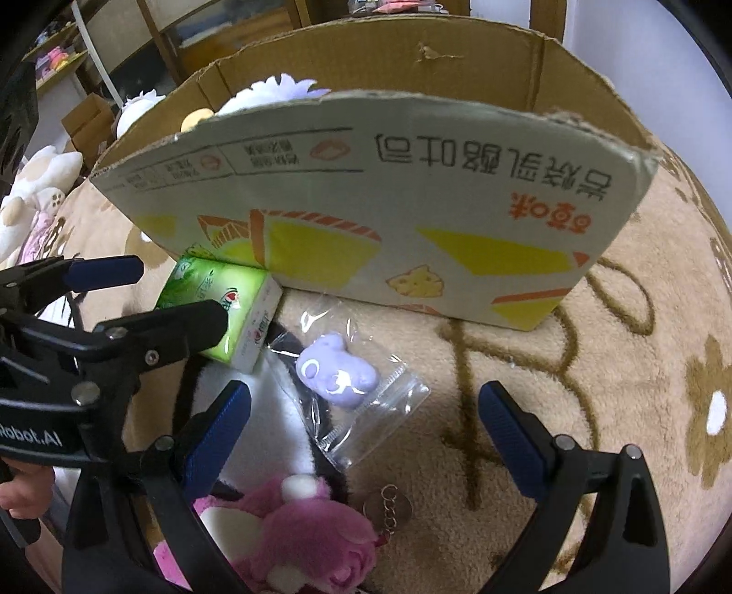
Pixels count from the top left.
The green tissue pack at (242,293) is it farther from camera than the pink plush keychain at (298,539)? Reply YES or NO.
YES
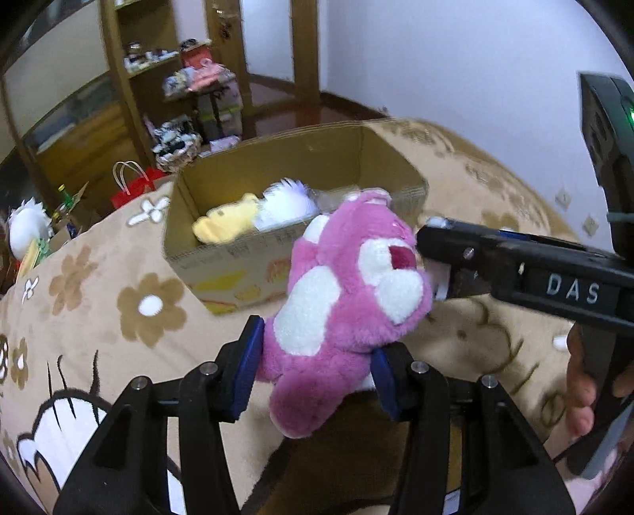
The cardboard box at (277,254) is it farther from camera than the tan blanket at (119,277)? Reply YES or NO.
NO
